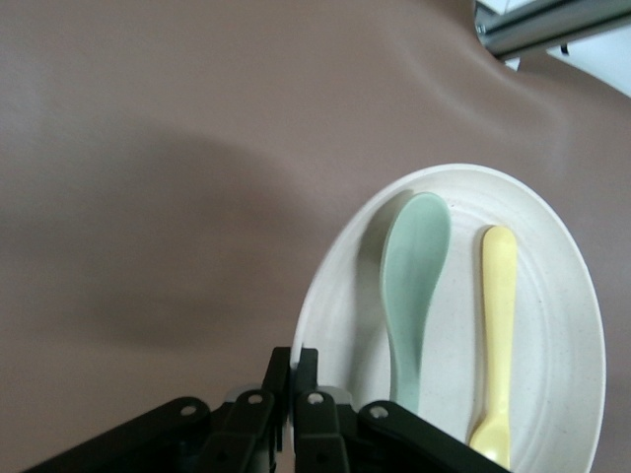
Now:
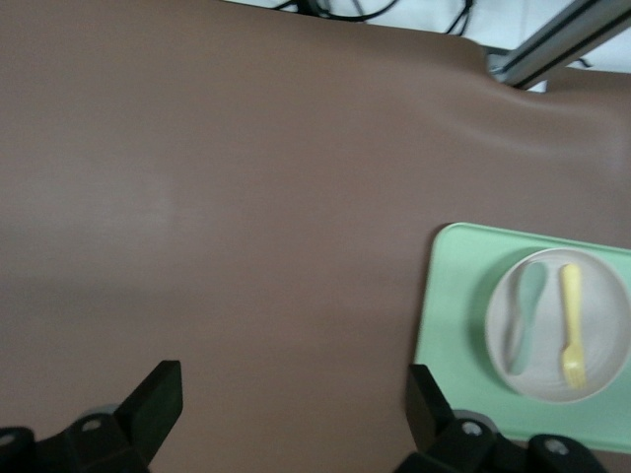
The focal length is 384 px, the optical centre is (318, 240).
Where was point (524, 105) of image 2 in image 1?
[496, 78]
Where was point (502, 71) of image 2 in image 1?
[486, 33]
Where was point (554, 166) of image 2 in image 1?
[507, 152]
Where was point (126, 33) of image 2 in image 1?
out of view
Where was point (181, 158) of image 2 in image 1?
[63, 34]
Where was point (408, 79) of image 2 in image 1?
[391, 11]
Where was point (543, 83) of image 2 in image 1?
[519, 59]
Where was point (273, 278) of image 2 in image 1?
[187, 231]
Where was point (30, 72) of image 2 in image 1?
out of view
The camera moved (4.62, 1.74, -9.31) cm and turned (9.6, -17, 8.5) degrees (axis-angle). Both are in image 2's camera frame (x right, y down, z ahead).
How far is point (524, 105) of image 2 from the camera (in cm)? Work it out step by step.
Same point in image 1: (496, 78)
Lens distortion: small
Without the rotation = (496, 78) rotated by (-9.6, 17, -8.5) degrees = (615, 90)
Parallax in x = 615 - 524 = 91 px
Pixels from centre = 615 - 318 = 297 px
Depth = (focal length * move right - pixels from centre * move ahead) / parallax = (384 * 4.62 - 297 * (-9.31)) / 91 = (1774.08 - (-2765.07)) / 91 = 4539.15 / 91 = 49.9 cm
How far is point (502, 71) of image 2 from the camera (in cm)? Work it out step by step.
Same point in image 1: (486, 33)
Lens distortion: small
Without the rotation = (486, 33) rotated by (-9.6, 17, -8.5) degrees = (589, 49)
Parallax in x = 589 - 502 = 87 px
Pixels from centre = 589 - 318 = 271 px
Depth = (focal length * move right - pixels from centre * move ahead) / parallax = (384 * 4.62 - 271 * (-9.31)) / 87 = (1774.08 - (-2523.01)) / 87 = 4297.09 / 87 = 49.4 cm
